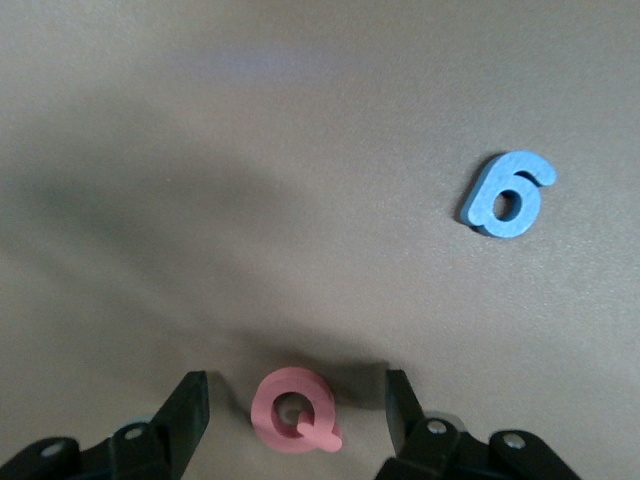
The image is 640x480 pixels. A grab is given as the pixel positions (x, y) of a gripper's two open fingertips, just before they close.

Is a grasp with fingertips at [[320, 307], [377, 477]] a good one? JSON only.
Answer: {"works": false, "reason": "slips"}

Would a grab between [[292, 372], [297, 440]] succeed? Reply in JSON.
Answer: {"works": false, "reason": "too_narrow"}

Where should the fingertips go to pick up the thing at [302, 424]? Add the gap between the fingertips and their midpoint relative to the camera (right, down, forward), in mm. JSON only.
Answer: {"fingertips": [[226, 394], [371, 421]], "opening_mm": 60, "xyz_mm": [-9, 67, 156]}

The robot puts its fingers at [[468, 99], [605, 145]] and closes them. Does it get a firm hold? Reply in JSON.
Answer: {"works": false, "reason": "misses"}

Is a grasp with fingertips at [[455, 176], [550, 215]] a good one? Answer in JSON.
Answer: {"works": true}

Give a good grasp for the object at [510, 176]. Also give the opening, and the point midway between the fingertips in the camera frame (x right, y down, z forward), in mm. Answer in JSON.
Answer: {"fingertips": [[450, 166], [557, 223]], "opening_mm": 47, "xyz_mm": [70, -18, 148]}

